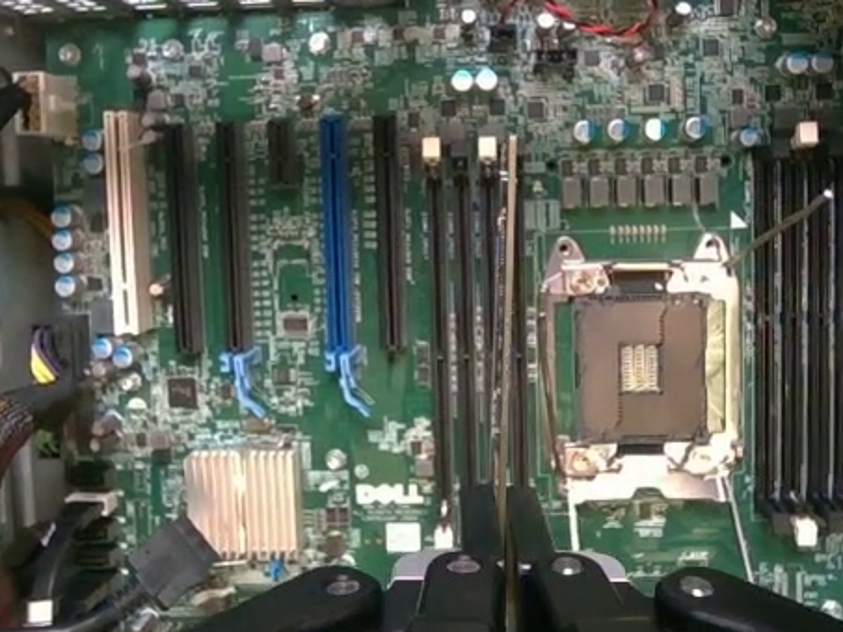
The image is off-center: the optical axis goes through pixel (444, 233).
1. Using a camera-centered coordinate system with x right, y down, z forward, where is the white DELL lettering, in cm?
[-2.2, 10.5, 29.6]
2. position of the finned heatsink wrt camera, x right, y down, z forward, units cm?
[-8.1, 10.8, 29.3]
